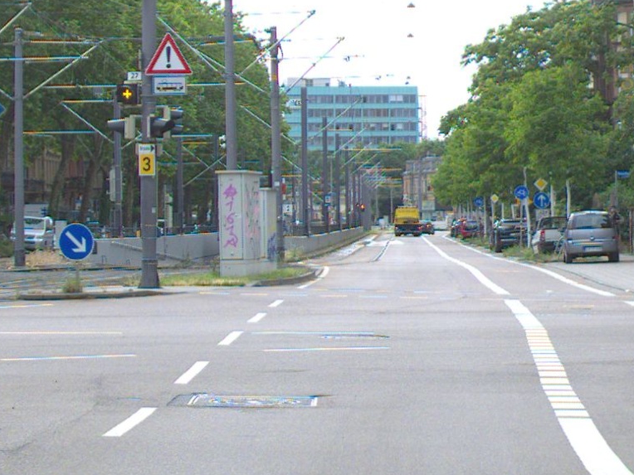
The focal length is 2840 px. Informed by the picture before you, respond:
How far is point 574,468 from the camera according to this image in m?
17.1

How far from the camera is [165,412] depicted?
21.4 metres

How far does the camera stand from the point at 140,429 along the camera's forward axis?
19.5 meters

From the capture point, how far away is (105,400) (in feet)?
72.8

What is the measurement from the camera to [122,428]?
1945 cm

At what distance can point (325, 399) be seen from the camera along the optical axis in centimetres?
2278

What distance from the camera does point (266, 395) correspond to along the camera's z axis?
76.7 ft

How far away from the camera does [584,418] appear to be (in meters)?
21.3
